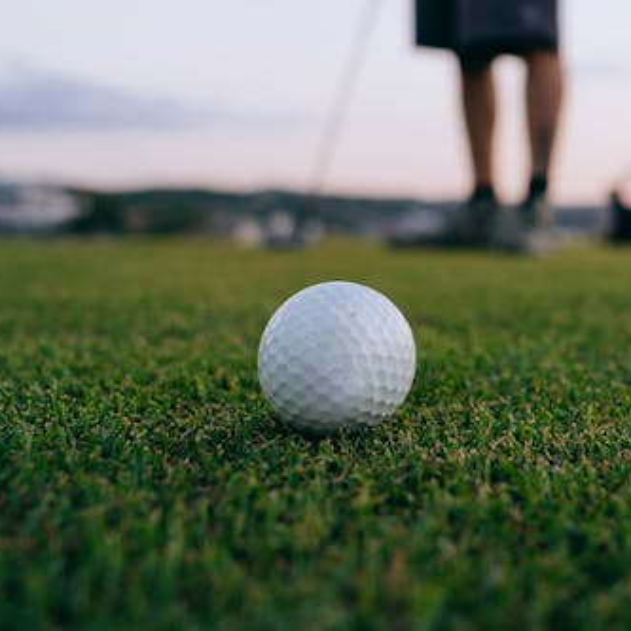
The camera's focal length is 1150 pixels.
depth reading for the golf ball near [336, 359] ... 307 mm
3D dist the golf ball near [336, 359] to the surface at [321, 309] ... 15 mm
camera depth of the surface at [321, 309] ... 313 mm
the surface at [326, 417] distance to camera ... 303 mm
the surface at [359, 355] camera distance ... 308 mm
the surface at [368, 362] distance to camera ... 308 mm
point-to-point distance the surface at [368, 362]–the surface at [359, 355] ... 3 mm
